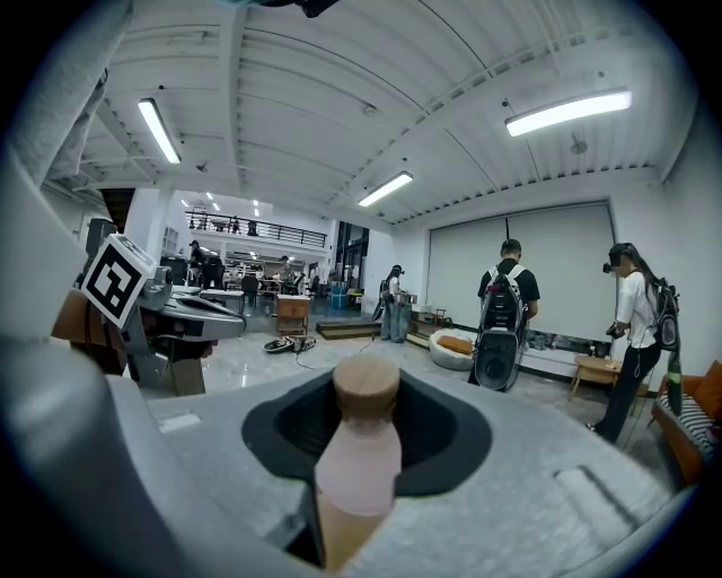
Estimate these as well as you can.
Distance (the surface at [319, 336], the surface at [304, 311]) - 2.2 feet
the surface at [420, 348] depth - 10.7 feet
the surface at [353, 178]/the surface at [304, 311] farther from lens - the surface at [304, 311]
